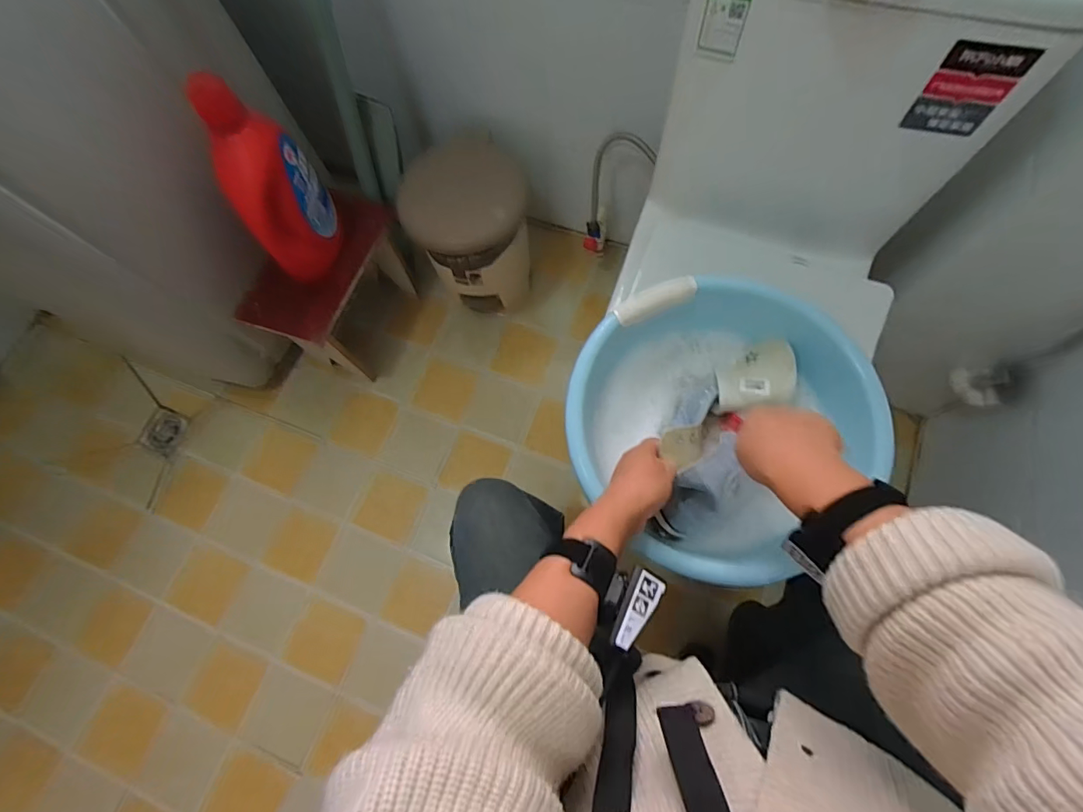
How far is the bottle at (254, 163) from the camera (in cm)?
81.4
